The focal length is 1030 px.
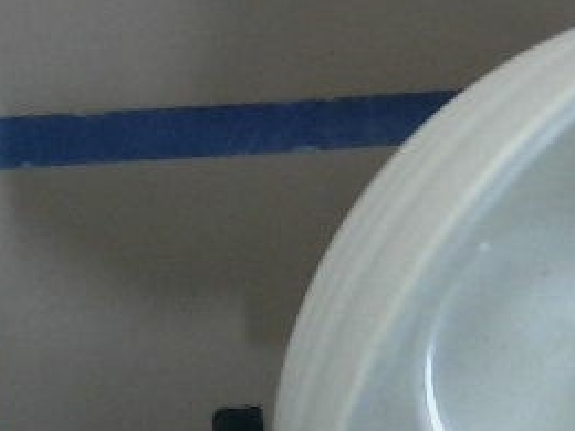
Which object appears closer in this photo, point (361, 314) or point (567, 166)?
point (361, 314)

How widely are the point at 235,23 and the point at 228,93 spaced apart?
0.045 ft

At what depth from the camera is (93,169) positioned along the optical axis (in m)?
0.195

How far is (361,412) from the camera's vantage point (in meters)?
0.130

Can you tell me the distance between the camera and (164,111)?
19.4cm

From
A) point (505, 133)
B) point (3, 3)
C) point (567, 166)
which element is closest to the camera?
point (505, 133)

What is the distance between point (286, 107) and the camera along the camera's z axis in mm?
197

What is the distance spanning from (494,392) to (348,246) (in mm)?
77

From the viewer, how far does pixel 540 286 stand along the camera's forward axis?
216 mm

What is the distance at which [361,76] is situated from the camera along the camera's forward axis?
19.8 centimetres

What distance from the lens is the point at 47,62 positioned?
0.621 feet

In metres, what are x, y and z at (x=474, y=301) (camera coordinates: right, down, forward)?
(0.037, 0.017, 0.213)

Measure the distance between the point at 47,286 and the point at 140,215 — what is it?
23mm

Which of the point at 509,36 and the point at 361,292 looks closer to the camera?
the point at 361,292

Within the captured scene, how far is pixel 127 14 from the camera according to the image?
0.620ft

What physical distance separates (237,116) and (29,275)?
0.051 meters

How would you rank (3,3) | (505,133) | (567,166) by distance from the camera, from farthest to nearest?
1. (567,166)
2. (3,3)
3. (505,133)

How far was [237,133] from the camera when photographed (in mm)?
197

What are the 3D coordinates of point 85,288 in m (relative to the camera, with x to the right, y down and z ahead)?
(-0.040, 0.014, 0.201)

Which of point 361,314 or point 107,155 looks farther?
point 107,155

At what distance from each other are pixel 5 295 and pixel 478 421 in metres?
0.099

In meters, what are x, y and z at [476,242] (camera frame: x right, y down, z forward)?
(0.037, 0.005, 0.207)

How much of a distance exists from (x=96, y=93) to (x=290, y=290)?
5.5 centimetres
